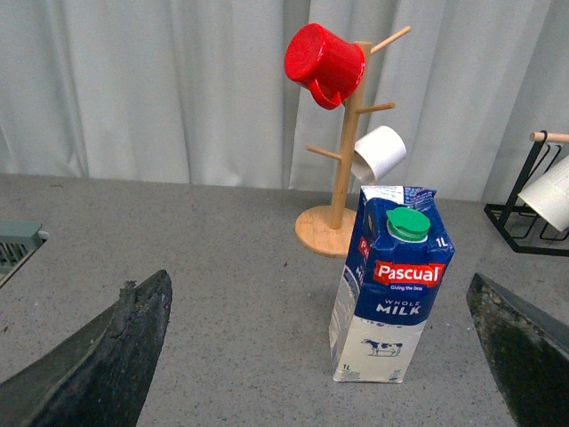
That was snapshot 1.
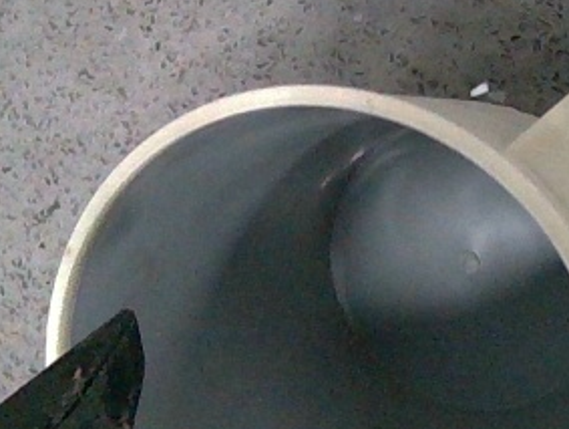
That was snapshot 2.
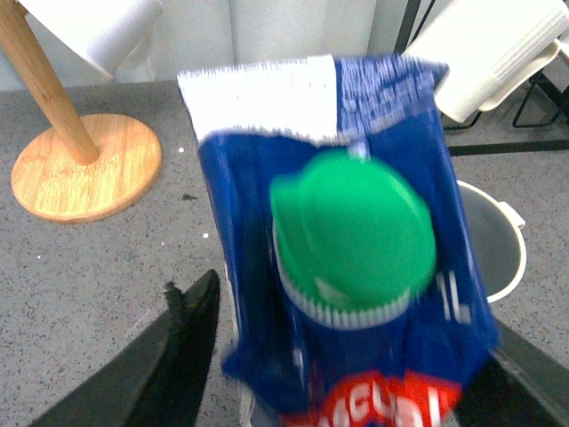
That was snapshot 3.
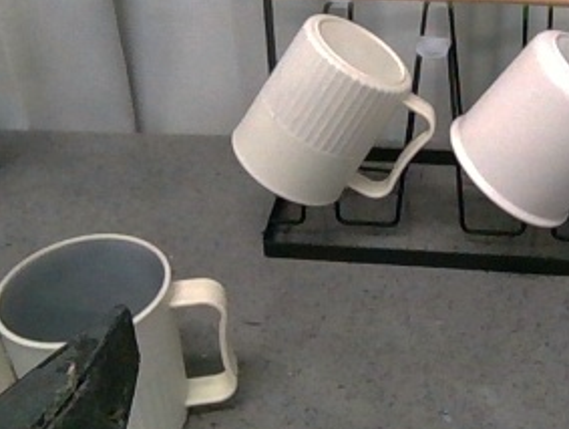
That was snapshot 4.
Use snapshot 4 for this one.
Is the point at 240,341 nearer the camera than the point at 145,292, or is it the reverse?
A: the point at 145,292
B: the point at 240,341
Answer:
A: the point at 145,292
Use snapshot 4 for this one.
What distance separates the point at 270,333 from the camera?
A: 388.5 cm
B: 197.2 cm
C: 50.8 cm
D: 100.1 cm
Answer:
C: 50.8 cm
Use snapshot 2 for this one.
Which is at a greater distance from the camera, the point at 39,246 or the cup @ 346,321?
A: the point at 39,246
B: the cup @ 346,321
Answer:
A: the point at 39,246
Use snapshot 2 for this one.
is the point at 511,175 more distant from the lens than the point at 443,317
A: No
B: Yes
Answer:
A: No
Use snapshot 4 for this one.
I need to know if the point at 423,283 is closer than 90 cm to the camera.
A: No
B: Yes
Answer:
B: Yes
